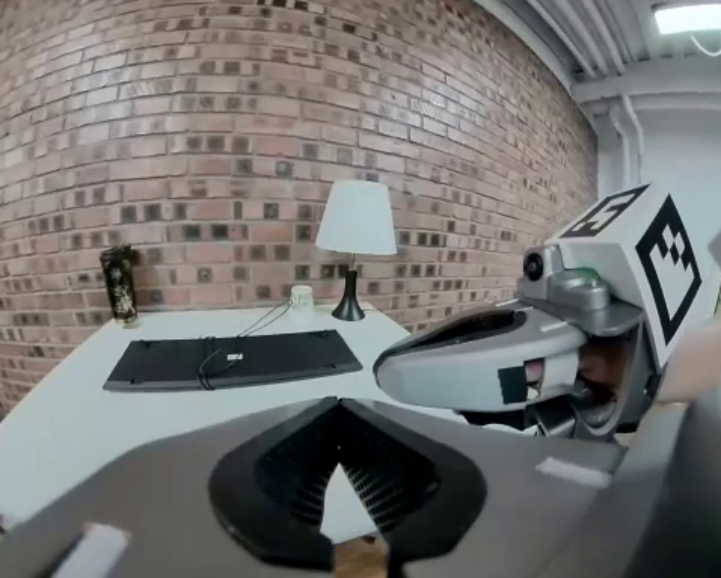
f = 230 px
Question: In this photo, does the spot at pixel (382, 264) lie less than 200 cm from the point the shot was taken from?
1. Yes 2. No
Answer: 1

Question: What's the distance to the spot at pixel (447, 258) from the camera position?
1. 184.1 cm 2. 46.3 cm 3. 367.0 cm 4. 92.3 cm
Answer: 4

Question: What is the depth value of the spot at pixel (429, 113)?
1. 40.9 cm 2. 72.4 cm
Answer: 2

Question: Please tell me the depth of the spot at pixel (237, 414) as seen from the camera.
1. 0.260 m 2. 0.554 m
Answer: 1

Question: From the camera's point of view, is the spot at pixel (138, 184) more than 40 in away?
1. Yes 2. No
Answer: 2

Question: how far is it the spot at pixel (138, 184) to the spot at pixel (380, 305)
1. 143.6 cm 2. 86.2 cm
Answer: 2

